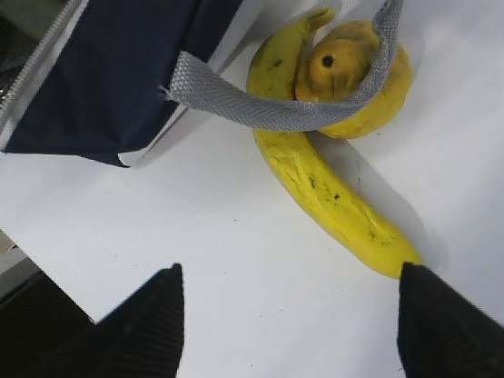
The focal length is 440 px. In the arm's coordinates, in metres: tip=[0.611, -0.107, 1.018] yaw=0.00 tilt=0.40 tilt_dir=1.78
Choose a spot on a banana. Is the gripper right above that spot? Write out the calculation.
Banana: pixel (331, 203)
Going straight down, the gripper lands at: (307, 224)
Error right in the image ≈ 0.017 m
Error up in the image ≈ 0.017 m
Image right, in the arm's axes = (cos(yaw), sin(yaw)) = (cos(0.00), sin(0.00)) = (1.000, 0.000)
Image up, in the arm's axes = (-sin(yaw), cos(yaw)) = (0.000, 1.000)
Move = error right * image right + error up * image up = 0.017 * (1.000, 0.000) + 0.017 * (0.000, 1.000) = (0.017, 0.017) m
Goal = tip + move = (0.611, -0.107) + (0.017, 0.017) = (0.628, -0.090) m
Distance to move = sqrt(0.017^2 + 0.017^2) = 0.024 m
Lined up (within 0.02 m)? 0.024 >= 0.02, so no
